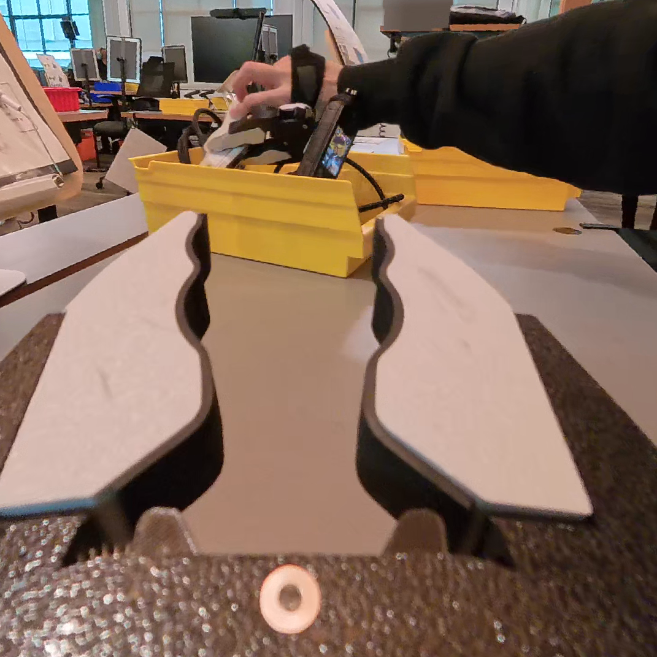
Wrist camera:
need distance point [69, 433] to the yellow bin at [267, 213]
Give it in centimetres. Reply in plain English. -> It's about 45.2 centimeters.
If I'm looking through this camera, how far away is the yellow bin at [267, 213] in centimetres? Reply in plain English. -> Roughly 50.0 centimeters from the viewpoint.
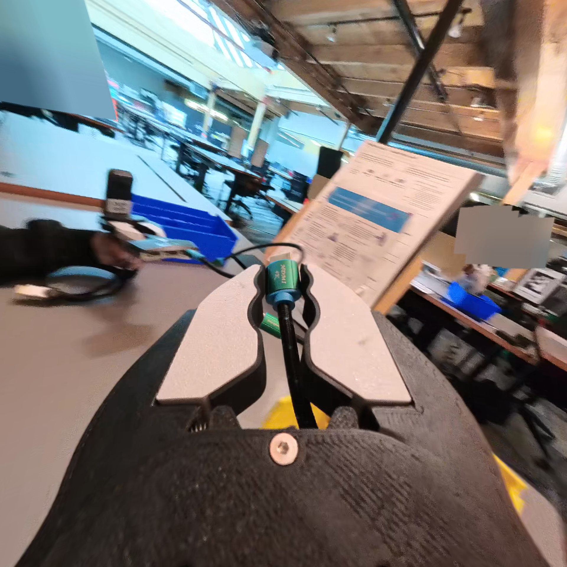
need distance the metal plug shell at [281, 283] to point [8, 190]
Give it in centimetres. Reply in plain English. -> It's about 92.3 centimeters.
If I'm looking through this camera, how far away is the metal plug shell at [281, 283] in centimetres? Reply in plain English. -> Roughly 12.4 centimeters from the viewpoint.
